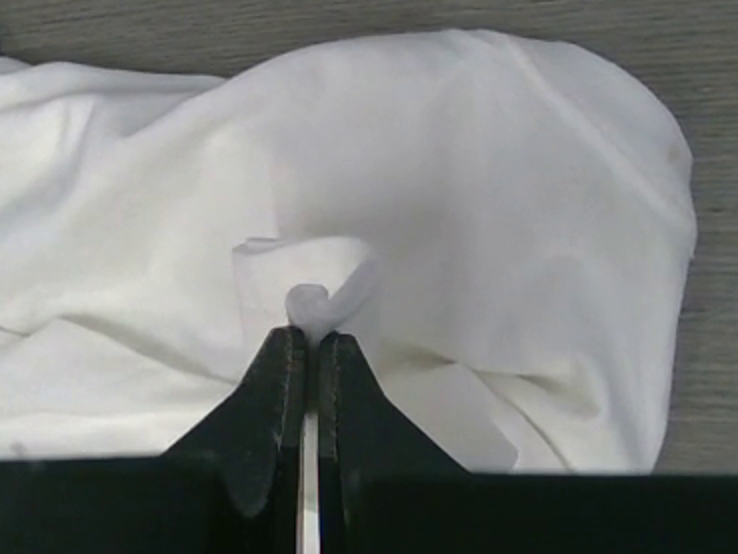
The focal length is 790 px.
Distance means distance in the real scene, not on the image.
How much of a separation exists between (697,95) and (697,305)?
0.221 feet

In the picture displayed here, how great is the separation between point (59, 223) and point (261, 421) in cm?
20.8

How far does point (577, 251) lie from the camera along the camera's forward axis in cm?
25.1

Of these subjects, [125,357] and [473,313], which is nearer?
[473,313]

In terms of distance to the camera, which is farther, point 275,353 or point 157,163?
point 157,163

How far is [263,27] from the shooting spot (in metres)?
0.286

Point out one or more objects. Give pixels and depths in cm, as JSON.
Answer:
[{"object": "white t-shirt", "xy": [449, 181], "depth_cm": 25.4}]

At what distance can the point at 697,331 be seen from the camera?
0.855 feet

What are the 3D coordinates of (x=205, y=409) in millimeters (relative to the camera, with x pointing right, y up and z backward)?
(-62, -50, -296)

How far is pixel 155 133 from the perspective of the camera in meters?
0.255

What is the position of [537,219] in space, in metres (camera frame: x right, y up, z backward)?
(0.053, 0.019, -0.252)

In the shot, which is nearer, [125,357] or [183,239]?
[183,239]

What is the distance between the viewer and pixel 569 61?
0.784 ft

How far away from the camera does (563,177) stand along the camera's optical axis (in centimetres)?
24.7

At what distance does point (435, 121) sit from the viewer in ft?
0.820

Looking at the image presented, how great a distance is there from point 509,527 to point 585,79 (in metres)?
0.225

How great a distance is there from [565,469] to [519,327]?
48mm

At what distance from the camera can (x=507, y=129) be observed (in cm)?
24.7
